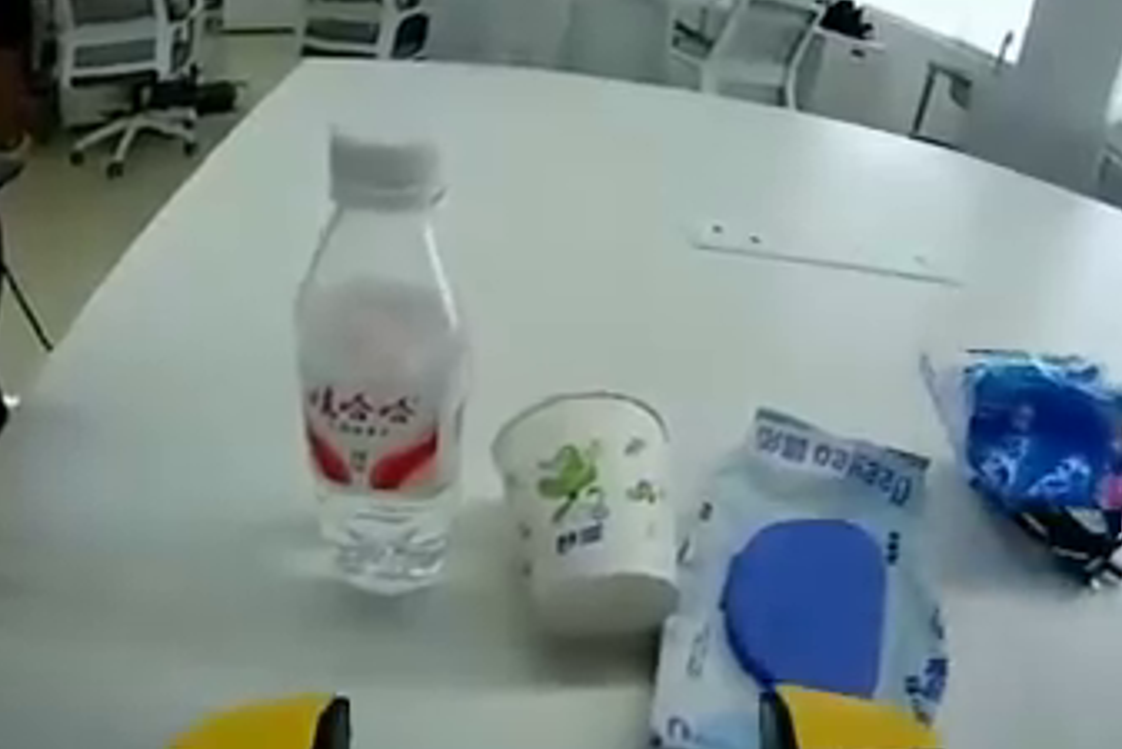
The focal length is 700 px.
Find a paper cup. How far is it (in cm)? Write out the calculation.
Position in the image: (587, 500)
Opposite edges: (576, 394), (603, 636)
Size in pixels = √((603 − 576)² + (636 − 394)²) = 244 px
Real size ≈ 9.2 cm
Distance from the camera = focal length × real size / size in pixels = 700 × 9.2 / 244 = 26.4 cm
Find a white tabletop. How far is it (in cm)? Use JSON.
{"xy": [870, 317], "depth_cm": 51.3}
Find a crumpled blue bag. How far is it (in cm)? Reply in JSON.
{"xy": [1037, 427], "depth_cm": 29.8}
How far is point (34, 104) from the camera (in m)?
2.40
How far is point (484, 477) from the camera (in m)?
0.32
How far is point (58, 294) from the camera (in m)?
1.64
